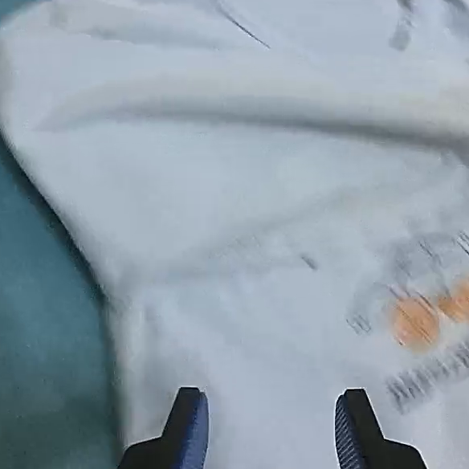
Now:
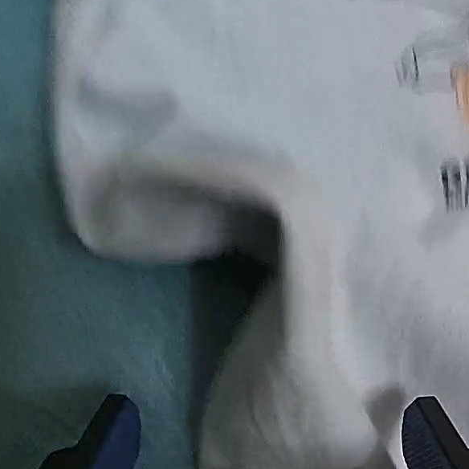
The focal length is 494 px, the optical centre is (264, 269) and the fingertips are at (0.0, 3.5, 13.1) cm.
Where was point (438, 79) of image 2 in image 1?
[378, 318]
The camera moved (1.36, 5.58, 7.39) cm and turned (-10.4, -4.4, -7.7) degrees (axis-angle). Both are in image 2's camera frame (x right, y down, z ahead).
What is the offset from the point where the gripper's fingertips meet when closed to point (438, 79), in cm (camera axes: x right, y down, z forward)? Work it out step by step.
Match in image 1: (378, 318)
Lens distortion: too large to triangulate
Depth ≈ 14.5 cm
Right of the camera ≈ 5.6 cm
Down from the camera ≈ -6.2 cm
Offset = (right, down, depth) − fingertips = (5.6, -6.2, 14.5) − (0.0, 3.5, 13.1) = (5.6, -9.7, 1.4) cm
Would the fingertips close on that exact spot? no
